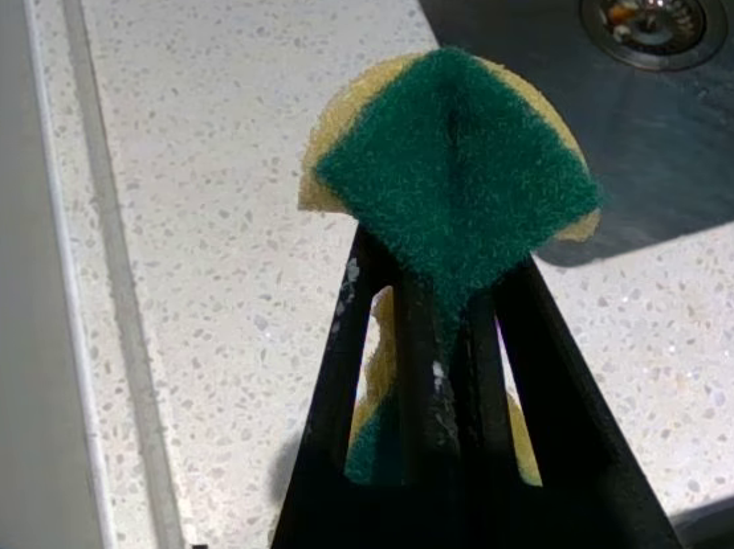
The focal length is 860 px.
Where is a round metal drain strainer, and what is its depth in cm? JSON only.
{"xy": [651, 3], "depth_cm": 71.0}
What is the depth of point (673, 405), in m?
0.315
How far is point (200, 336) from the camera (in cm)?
32.5
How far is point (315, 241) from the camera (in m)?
0.344
